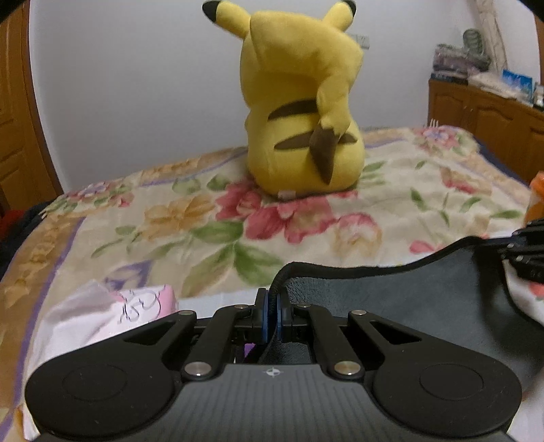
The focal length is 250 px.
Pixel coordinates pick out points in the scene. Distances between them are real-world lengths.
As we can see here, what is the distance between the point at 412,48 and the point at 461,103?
482 millimetres

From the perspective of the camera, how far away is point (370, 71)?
1.23 m

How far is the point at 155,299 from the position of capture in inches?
7.26

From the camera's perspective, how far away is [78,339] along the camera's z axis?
0.437ft

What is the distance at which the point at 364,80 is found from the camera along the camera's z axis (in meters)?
1.26

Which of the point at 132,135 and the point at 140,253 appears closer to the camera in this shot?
the point at 140,253

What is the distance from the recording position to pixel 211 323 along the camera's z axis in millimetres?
86

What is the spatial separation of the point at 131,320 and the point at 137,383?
13.9cm

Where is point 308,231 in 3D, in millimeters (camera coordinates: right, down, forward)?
(50, -7, 377)

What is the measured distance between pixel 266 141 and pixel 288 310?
1.205 feet

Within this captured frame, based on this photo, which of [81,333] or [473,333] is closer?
[81,333]

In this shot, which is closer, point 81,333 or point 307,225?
point 81,333

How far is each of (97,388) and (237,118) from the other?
4.673 ft

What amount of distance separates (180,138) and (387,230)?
1276 millimetres

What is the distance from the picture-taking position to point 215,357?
0.06 m

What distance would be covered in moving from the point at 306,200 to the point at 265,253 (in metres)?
0.13

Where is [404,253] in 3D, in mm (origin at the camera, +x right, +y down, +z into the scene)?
(180, 25, 319)

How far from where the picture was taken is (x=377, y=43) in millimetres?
1109

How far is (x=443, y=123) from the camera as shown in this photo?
1.30 metres

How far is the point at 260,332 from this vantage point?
9.3cm

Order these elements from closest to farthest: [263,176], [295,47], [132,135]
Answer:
[295,47] → [263,176] → [132,135]

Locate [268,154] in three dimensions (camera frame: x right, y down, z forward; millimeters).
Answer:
(-12, -139, 418)

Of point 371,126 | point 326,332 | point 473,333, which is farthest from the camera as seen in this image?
point 371,126
